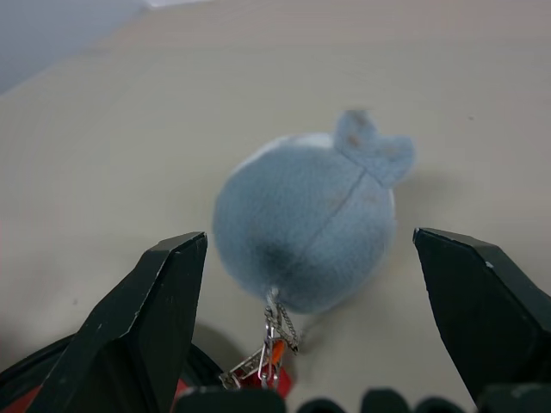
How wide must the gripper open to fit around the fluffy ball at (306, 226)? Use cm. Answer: About 7.0 cm
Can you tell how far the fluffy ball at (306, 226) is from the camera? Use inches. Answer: About 4.9 in
